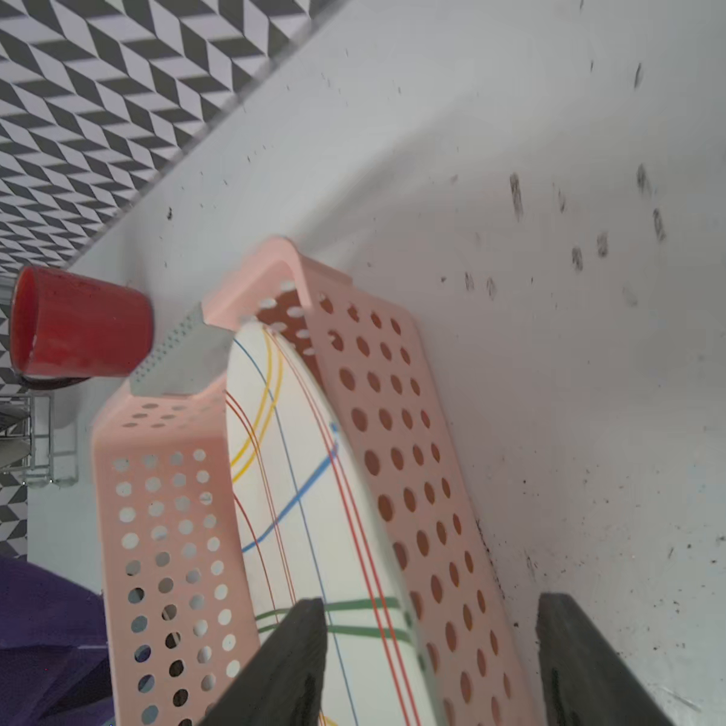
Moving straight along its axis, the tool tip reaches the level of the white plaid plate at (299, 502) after 52 millimetres.
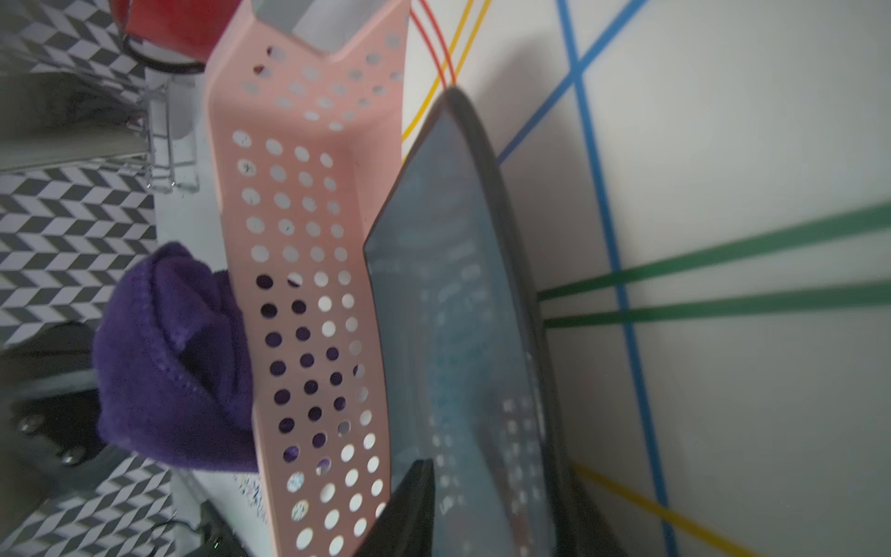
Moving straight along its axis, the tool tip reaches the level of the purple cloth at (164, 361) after 40 millimetres.
